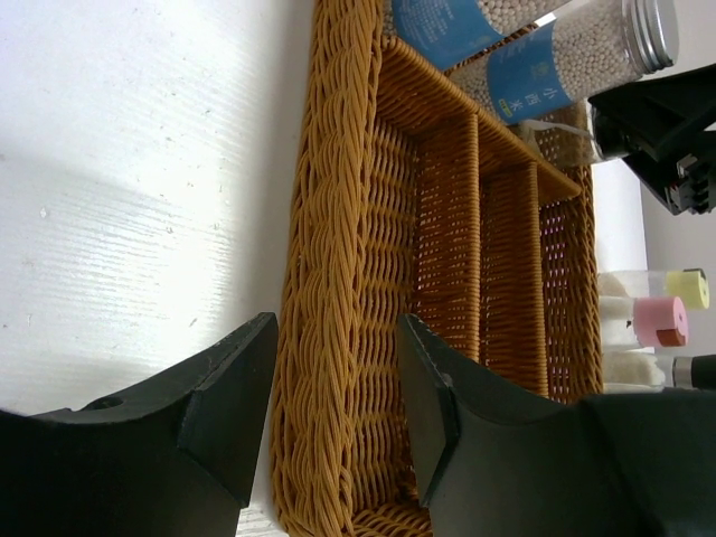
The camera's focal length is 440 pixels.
<question>How far is the spot at (417, 405) from where the picture was taken? No need to be exact.</question>
<answer>108 mm</answer>
<question>How far is the spot at (350, 44) from where the picture was taken? No need to be exact.</question>
<answer>235 mm</answer>
<question>How far is the spot at (25, 148) from where the picture was taken? No need to be exact.</question>
<answer>172 mm</answer>
<question>How far is the yellow-topped bottle at (693, 289) from where the picture was taken? No need to be exact.</question>
<answer>480 mm</answer>
<question>How far is the spot at (250, 470) from where the picture was taken? No need to be exact.</question>
<answer>117 mm</answer>
<question>How far is the spot at (451, 227) from where the picture was taken? No need to be exact.</question>
<answer>284 mm</answer>
